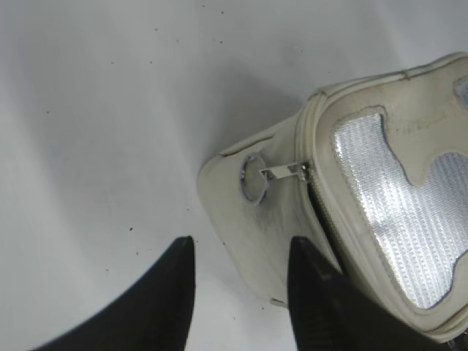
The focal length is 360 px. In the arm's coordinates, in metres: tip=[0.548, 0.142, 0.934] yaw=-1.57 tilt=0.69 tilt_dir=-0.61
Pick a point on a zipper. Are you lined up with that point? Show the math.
Zipper: at (301, 170)
Going straight down, the gripper lands at: (144, 247)
Gap right in the image ≈ 0.044 m
Gap up in the image ≈ 0.041 m
Image right, in the arm's axes = (cos(yaw), sin(yaw)) = (cos(-1.57), sin(-1.57)) = (0.001, -1.000)
Image up, in the arm's axes = (-sin(yaw), cos(yaw)) = (1.000, 0.001)
Move = gap right × image right + gap up × image up = 0.044 × (0.001, -1.000) + 0.041 × (1.000, 0.001) = (0.041, -0.044) m
Goal = tip + move = (0.548, 0.142) + (0.041, -0.044) = (0.589, 0.098) m
Distance to move = √(0.041² + (-0.044)²) = 0.060 m
Lined up (within 0.02 m)? 0.060 ≥ 0.02, so no
